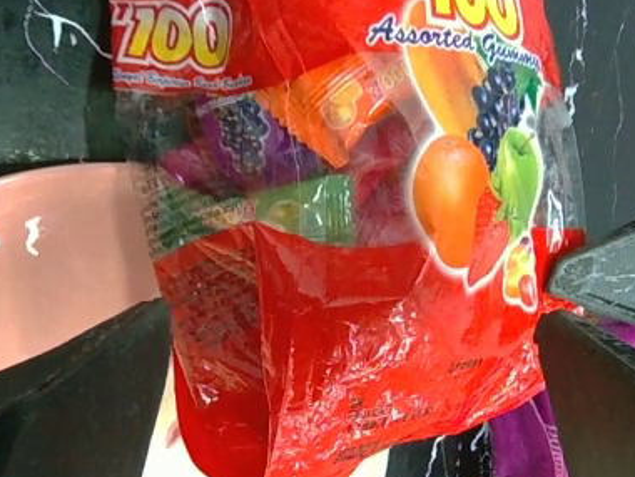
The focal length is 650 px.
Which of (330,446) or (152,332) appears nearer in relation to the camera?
(152,332)

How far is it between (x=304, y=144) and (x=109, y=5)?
0.272 ft

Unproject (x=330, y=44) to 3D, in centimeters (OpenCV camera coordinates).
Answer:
(0.3, -4.8, 16.3)

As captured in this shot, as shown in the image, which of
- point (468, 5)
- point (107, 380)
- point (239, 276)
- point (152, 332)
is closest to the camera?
point (107, 380)

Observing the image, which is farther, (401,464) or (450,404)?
(401,464)

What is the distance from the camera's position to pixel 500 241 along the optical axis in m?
0.18

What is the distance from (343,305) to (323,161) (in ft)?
0.12

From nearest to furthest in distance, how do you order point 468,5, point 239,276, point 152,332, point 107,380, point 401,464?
1. point 107,380
2. point 152,332
3. point 239,276
4. point 468,5
5. point 401,464

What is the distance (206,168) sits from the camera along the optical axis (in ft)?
0.56

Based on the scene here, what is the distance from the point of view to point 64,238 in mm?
189

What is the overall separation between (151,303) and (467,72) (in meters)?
0.10

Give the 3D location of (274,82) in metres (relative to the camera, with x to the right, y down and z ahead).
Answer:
(-0.010, -0.038, 0.163)

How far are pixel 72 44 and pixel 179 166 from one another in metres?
0.06

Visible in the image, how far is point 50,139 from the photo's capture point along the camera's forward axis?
19.4cm

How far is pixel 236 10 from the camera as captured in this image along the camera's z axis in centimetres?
16.7

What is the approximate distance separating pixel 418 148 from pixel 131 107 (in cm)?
8.2

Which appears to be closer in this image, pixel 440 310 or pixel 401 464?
pixel 440 310

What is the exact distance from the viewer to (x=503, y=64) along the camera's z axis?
0.626 ft

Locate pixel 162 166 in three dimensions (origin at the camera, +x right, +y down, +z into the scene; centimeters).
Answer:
(-4.1, -1.9, 17.8)

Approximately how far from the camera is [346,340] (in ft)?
0.51

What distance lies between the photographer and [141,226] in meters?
0.20

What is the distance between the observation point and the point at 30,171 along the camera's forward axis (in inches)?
7.05

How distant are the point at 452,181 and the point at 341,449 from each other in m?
0.07
